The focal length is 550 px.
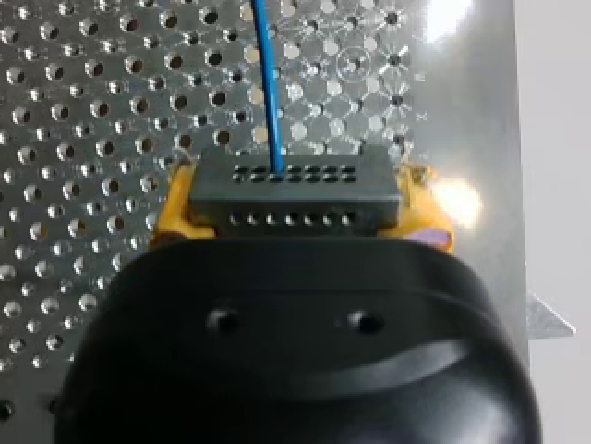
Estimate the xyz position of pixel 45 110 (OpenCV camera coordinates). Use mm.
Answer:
(-127, -57, 279)

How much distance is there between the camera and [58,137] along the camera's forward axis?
0.922 feet

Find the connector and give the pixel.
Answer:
[292,185]

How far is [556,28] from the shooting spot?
0.292 m

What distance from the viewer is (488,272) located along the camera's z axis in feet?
0.976

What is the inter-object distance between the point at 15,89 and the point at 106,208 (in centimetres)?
7.4

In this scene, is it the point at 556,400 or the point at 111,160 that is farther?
the point at 556,400

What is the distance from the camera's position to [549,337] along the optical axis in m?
0.320

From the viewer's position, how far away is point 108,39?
0.277m

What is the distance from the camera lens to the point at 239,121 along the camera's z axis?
28.6 centimetres

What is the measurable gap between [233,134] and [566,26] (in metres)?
0.180

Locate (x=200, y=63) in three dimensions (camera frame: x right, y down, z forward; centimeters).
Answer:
(-4.8, -8.0, 28.0)

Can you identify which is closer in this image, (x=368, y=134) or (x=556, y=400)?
(x=368, y=134)

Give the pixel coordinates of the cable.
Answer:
(270,84)

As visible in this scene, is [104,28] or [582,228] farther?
[582,228]

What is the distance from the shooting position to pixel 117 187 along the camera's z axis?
28.7cm

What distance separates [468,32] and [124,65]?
174 millimetres

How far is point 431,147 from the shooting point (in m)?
0.289

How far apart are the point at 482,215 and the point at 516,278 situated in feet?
0.126
